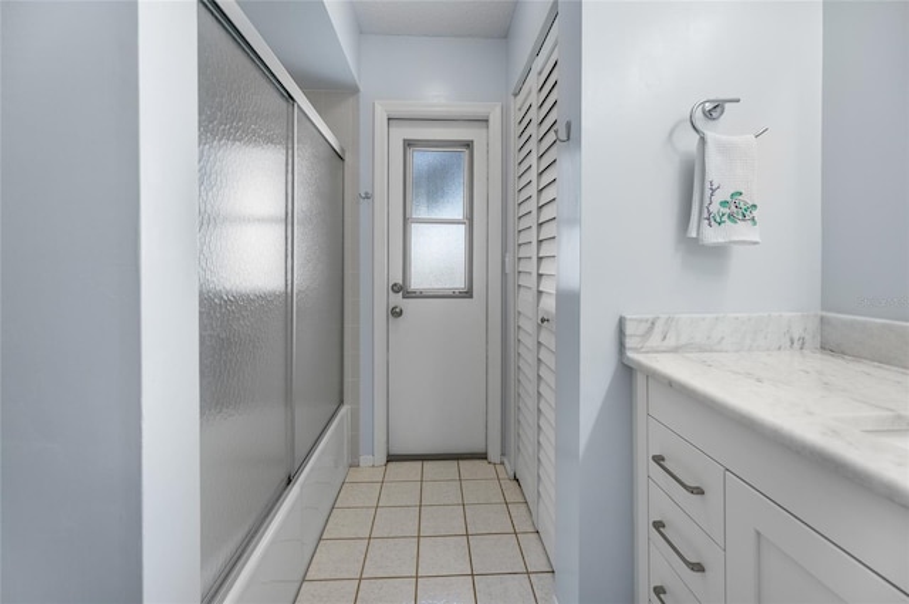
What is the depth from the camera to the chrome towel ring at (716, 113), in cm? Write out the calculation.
Edges: (690, 127), (769, 128)
Actual size parallel to the image plane ≈ 19.6 cm
Apparent size = √((769 − 690)² + (128 − 127)²) = 79 px
Focal length ≈ 470 px
Depth = focal length × actual size ÷ apparent size = 470 × 19.6 ÷ 79 = 116.6 cm
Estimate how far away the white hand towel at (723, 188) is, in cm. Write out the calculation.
Edges: (723, 134), (723, 245)
Actual size parallel to the image plane ≈ 26.5 cm
Apparent size = 245 − 134 = 111 px
Depth = focal length × actual size ÷ apparent size = 470 × 26.5 ÷ 111 = 112.2 cm
